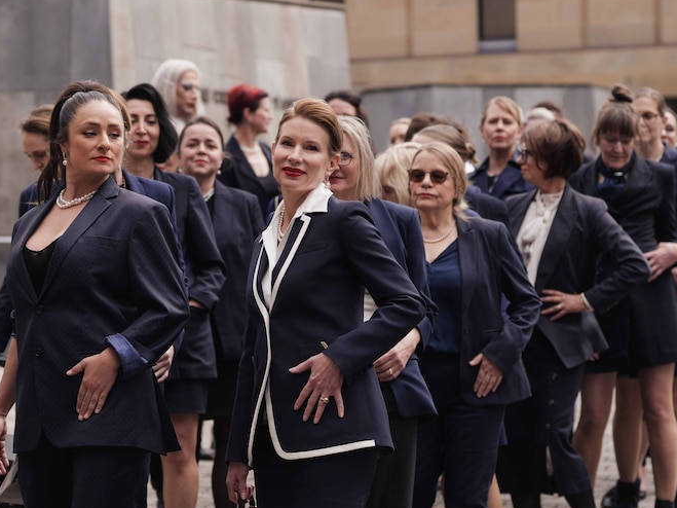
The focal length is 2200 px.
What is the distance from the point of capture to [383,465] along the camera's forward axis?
7703mm

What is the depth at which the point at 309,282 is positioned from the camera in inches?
264

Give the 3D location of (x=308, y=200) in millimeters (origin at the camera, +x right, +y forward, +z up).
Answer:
(-93, 6857, 168)

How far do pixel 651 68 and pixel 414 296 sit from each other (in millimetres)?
40361

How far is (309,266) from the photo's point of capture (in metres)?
6.72

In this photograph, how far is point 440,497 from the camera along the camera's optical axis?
13.6 m

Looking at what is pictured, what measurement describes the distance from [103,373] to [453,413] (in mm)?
2653

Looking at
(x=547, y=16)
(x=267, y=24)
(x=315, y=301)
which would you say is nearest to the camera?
(x=315, y=301)

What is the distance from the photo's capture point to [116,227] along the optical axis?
6764 mm

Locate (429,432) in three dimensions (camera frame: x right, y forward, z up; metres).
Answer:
(0.37, 8.89, -0.72)

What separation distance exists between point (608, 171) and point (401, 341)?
424cm

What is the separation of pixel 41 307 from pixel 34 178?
18.0m

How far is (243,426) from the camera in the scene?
6.91m

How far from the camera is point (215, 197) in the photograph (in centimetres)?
1083

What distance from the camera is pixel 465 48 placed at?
158 ft

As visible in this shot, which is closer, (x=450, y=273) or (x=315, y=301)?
(x=315, y=301)

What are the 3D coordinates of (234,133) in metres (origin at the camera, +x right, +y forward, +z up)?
(-0.64, 13.60, 0.75)

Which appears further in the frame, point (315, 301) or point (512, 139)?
point (512, 139)

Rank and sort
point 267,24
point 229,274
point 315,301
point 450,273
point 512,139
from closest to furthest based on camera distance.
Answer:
point 315,301
point 450,273
point 229,274
point 512,139
point 267,24

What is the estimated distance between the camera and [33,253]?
680 centimetres

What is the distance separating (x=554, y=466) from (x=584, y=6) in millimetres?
37371

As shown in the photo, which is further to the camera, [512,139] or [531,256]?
[512,139]

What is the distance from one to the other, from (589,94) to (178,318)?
101 feet
